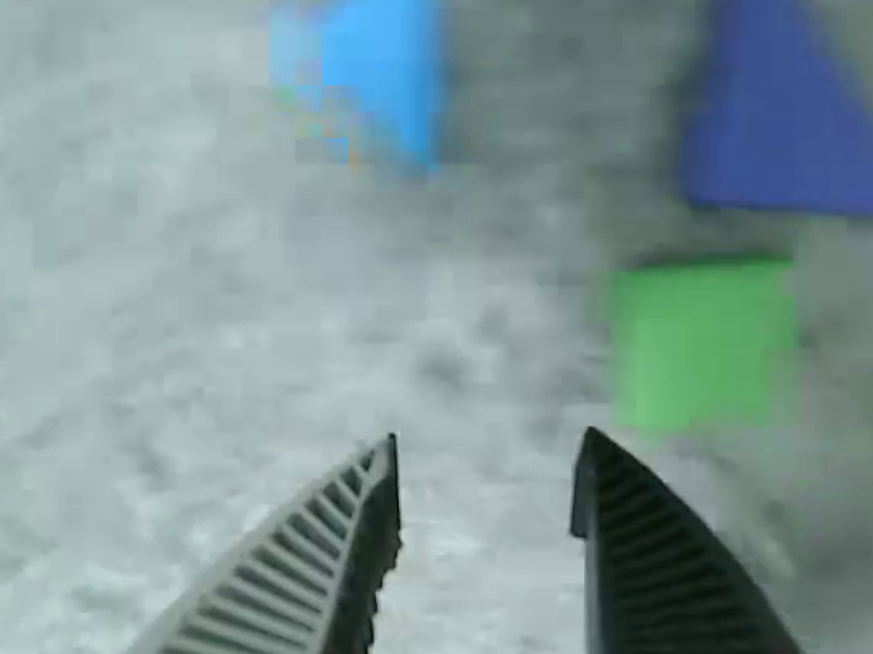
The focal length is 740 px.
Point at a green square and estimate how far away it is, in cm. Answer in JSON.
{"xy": [703, 340], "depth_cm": 15.3}
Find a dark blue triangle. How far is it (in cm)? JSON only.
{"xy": [786, 118], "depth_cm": 13.7}
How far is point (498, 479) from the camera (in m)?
0.18
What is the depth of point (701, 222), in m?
0.15
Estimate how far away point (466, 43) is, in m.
0.14
